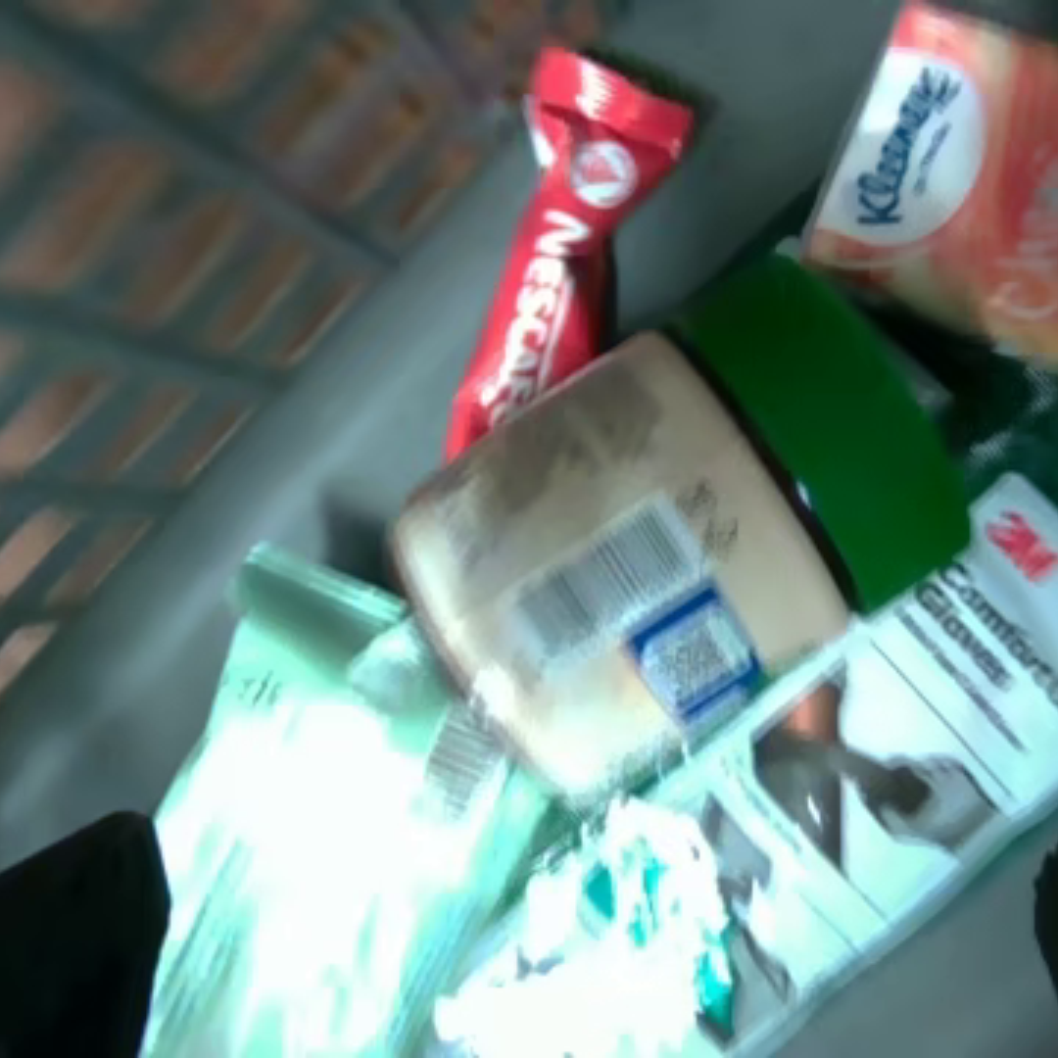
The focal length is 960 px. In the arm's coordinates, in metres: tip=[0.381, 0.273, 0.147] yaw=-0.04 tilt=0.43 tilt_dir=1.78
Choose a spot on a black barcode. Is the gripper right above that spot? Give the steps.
Black barcode: pixel (609, 586)
Where the gripper would land: (628, 730)
Offset right in the image ≈ -0.003 m
Offset up in the image ≈ 0.023 m
Image right, in the arm's axes = (cos(yaw), sin(yaw)) = (cos(-0.04), sin(-0.04)) = (0.999, -0.040)
Image up, in the arm's axes = (-sin(yaw), cos(yaw)) = (0.040, 0.999)
Move = offset right * image right + offset up * image up = -0.003 * (0.999, -0.040) + 0.023 * (0.040, 0.999) = (-0.002, 0.023) m
Target = tip + move = (0.381, 0.273) + (-0.002, 0.023) = (0.379, 0.296) m
Length of the move = sqrt((-0.002)^2 + 0.023^2) = 0.023 m
Lined up (within 0.02 m)? 0.023 >= 0.02, so no
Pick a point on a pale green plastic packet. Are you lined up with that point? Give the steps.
Pale green plastic packet: pixel (348, 812)
Where the gripper would land: (628, 730)
Offset right in the image ≈ -0.060 m
Offset up in the image ≈ -0.028 m
Image right, in the arm's axes = (cos(yaw), sin(yaw)) = (cos(-0.04), sin(-0.04)) = (0.999, -0.040)
Image up, in the arm's axes = (-sin(yaw), cos(yaw)) = (0.040, 0.999)
Move = offset right * image right + offset up * image up = -0.060 * (0.999, -0.040) + (-0.028) * (0.040, 0.999) = (-0.061, -0.026) m
Target = tip + move = (0.381, 0.273) + (-0.061, -0.026) = (0.320, 0.247) m
Length of the move = sqrt((-0.061)^2 + (-0.026)^2) = 0.066 m
Lined up (within 0.02 m)? 0.066 >= 0.02, so no
